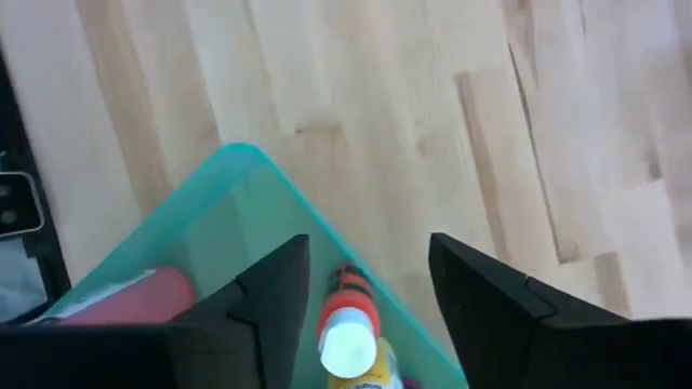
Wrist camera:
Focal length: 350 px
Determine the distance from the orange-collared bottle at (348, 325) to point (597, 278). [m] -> About 0.210 m.
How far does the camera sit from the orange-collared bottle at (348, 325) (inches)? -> It's roughly 6.4 in from the lens.
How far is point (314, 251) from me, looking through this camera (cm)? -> I'd estimate 26.2 cm.
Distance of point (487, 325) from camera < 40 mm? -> No.
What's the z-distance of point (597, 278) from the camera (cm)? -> 25.9 cm, roughly.
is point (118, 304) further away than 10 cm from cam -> Yes.
